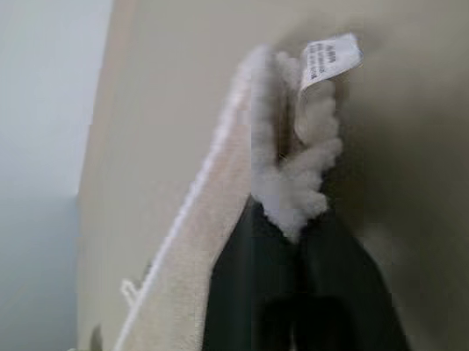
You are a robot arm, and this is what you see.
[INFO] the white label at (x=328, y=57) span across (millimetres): 17
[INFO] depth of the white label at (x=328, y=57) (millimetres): 100
